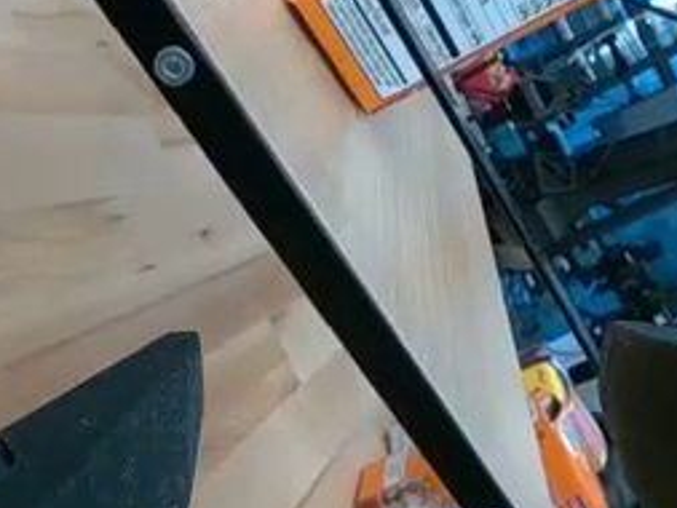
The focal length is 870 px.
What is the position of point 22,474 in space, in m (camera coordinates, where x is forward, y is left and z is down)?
(0.069, 0.025, 0.018)

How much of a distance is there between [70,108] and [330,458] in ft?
0.787

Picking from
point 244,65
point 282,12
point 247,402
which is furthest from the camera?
point 247,402

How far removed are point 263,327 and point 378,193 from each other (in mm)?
277

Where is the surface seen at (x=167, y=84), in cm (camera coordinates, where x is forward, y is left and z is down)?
(16.0, 3.2, -3.2)

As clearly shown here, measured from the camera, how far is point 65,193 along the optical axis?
1.220 feet

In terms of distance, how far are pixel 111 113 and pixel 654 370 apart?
39.0cm

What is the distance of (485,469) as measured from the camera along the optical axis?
0.687 ft

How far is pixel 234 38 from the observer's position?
17.5 cm

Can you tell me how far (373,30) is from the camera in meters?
0.223

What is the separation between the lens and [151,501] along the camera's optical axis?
0.087 meters

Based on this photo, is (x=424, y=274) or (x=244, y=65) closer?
(x=244, y=65)

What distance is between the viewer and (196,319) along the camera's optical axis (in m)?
0.426

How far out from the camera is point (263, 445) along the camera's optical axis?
429mm

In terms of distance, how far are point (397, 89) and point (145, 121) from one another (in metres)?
0.269

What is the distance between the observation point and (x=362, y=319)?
0.187 metres

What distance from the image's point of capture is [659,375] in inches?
3.53

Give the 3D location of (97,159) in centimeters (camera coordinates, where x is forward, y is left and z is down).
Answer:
(41.0, 11.5, -4.6)

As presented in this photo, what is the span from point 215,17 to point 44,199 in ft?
0.699

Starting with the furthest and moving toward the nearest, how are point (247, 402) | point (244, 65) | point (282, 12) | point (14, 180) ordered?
1. point (247, 402)
2. point (14, 180)
3. point (282, 12)
4. point (244, 65)

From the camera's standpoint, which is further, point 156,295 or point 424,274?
point 156,295

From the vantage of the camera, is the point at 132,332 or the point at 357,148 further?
the point at 132,332

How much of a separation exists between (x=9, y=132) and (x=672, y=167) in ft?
1.811
